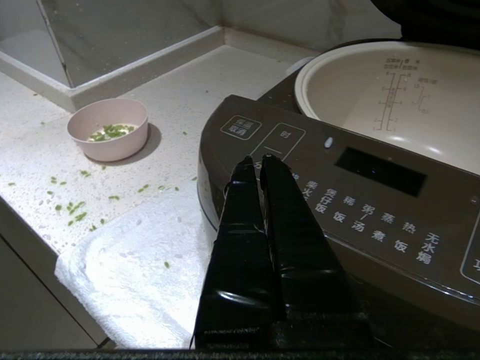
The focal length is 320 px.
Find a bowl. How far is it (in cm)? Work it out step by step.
Pixel: (108, 129)
Opposite edges: (67, 130), (147, 130)
Span in pixels = 147 - 67 = 80 px
Actual span: about 12.0 cm
Depth = focal length * actual span / span in pixels = 320 * 12.0 / 80 = 48.0 cm
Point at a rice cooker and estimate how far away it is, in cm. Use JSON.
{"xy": [366, 200], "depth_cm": 15.2}
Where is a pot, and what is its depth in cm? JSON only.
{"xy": [440, 110], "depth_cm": 37.4}
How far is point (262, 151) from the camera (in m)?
0.18
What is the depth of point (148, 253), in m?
0.36
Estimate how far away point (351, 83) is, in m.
0.36
